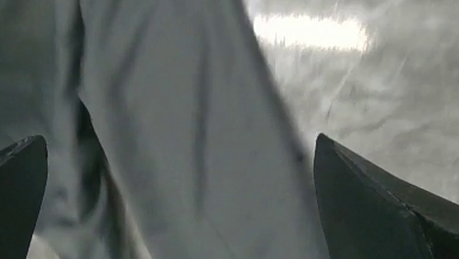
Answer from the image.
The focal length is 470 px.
- Lateral shift needed to align the end effector with the cloth at (x=111, y=45)?
- left: 5.7 centimeters
- What's the range from the camera to the cloth at (x=111, y=45)?
- 34.5 centimeters
